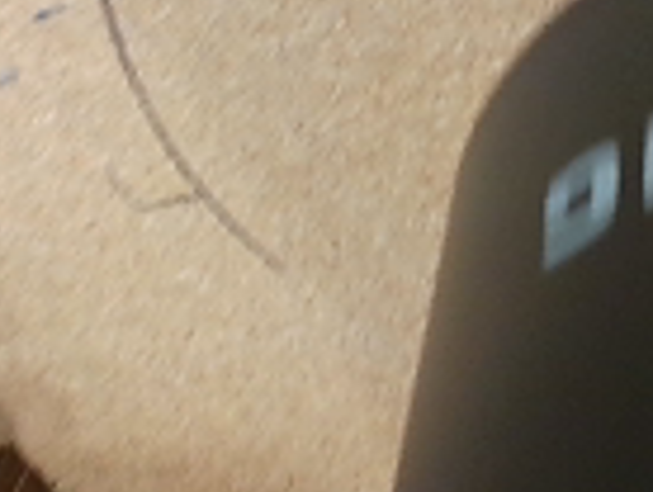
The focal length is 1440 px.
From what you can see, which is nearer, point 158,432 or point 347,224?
point 347,224

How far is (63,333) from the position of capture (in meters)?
0.52

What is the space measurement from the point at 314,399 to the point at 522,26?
0.18 meters

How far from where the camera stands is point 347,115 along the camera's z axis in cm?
43.2

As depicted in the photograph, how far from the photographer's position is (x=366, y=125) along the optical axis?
43.2 centimetres

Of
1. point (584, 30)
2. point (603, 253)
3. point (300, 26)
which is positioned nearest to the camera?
point (603, 253)

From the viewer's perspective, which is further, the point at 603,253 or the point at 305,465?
the point at 305,465

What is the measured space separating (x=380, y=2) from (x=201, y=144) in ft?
0.27

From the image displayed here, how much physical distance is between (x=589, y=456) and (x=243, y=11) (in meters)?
0.32

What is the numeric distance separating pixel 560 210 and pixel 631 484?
1.45 inches

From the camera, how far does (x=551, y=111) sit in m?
0.14

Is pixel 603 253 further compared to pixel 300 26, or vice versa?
pixel 300 26

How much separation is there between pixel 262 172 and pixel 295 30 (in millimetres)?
56

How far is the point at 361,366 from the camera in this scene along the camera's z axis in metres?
0.50

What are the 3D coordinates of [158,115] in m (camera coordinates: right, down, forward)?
(-0.051, -0.040, 0.447)

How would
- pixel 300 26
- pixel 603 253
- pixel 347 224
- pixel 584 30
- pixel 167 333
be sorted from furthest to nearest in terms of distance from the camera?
1. pixel 167 333
2. pixel 347 224
3. pixel 300 26
4. pixel 584 30
5. pixel 603 253

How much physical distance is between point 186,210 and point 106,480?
0.15 metres

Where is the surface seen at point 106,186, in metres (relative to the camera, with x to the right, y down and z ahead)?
(-0.070, -0.019, 0.472)

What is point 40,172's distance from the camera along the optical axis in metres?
0.47

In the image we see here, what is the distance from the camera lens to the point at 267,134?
44.3 centimetres

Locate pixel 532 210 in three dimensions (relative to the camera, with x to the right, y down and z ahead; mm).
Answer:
(19, -3, 136)

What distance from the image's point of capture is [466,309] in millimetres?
138

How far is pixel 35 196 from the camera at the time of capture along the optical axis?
18.97 inches
